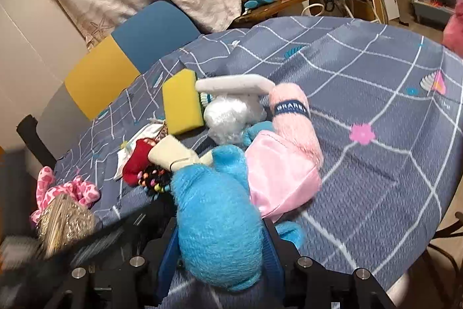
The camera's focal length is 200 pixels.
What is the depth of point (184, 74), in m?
0.308
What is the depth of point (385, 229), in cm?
11.3
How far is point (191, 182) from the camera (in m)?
0.112
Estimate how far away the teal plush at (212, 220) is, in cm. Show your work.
Physical size ≈ 4.3 cm
Edge pixels: (177, 225), (259, 214)
Size in pixels = sqrt((259 - 177)^2 + (225 - 214)^2) = 83 px
Distance from the camera = focal length * physical size / size in pixels = 200 * 4.3 / 83 = 10.4 cm
